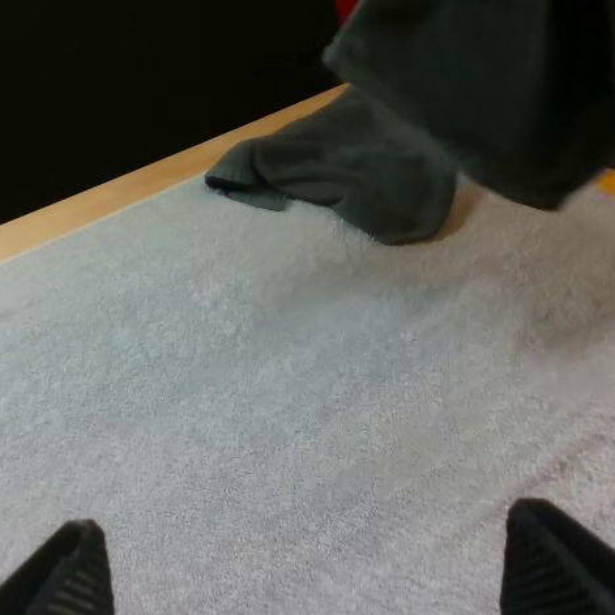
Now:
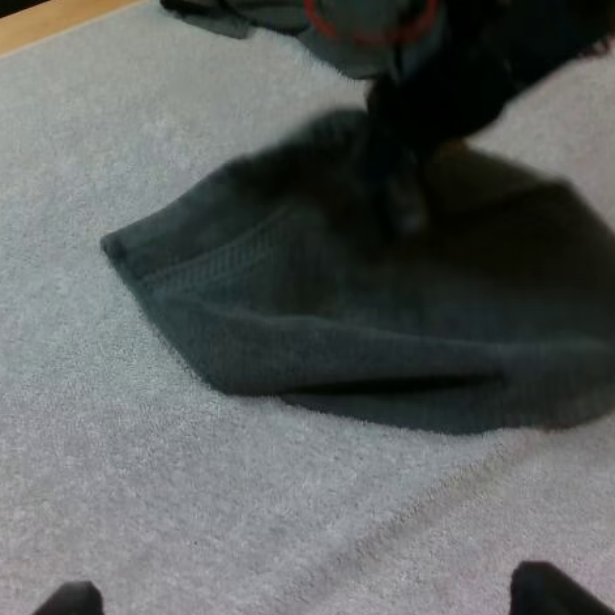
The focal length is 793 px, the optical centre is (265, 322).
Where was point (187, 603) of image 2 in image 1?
out of view
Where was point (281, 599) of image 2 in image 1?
out of view
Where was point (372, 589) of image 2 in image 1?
out of view
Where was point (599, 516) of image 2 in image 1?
out of view
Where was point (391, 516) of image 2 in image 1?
out of view
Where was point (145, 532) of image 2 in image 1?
out of view
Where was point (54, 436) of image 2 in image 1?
out of view
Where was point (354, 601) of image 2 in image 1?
out of view
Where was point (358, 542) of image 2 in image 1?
out of view
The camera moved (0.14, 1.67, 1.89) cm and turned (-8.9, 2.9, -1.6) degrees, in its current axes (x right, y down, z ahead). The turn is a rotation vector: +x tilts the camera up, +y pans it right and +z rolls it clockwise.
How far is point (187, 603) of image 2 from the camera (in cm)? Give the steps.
In image 1: out of view, so can't triangulate
Estimated depth ≈ 26.3 cm
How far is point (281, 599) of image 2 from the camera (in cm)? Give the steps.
In image 1: out of view, so can't triangulate
Estimated depth ≈ 26.5 cm
